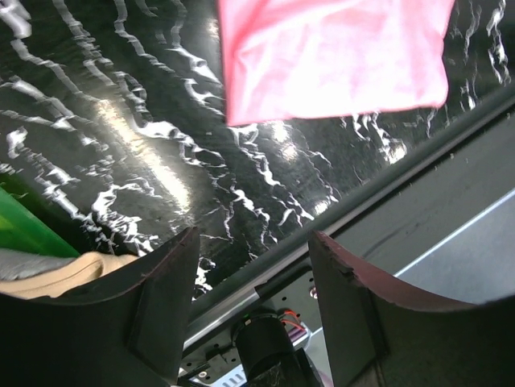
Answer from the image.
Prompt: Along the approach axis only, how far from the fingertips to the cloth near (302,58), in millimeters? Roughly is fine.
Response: About 178 mm along the axis.

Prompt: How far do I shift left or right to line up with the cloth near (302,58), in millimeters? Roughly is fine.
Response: About 38 mm right, I think.

